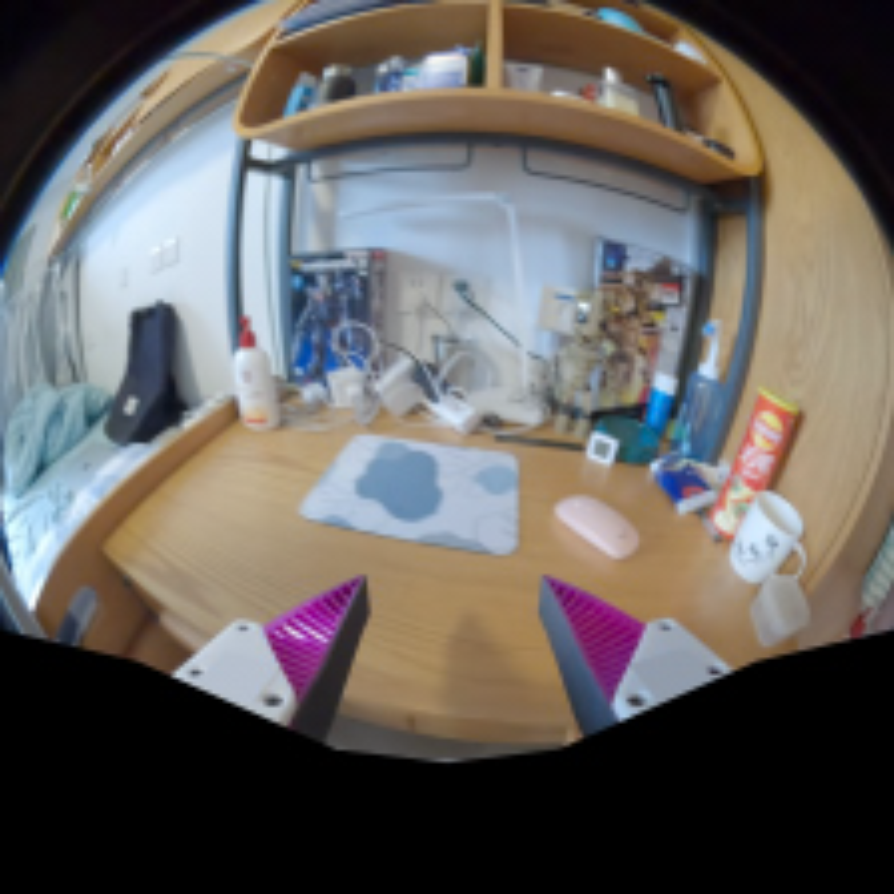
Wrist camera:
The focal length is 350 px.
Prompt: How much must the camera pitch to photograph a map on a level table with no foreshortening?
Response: around 59 degrees

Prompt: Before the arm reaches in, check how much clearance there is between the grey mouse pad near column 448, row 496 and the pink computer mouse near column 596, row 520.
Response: around 4.7 cm

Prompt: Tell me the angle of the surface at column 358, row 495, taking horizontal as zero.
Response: around 1 degree

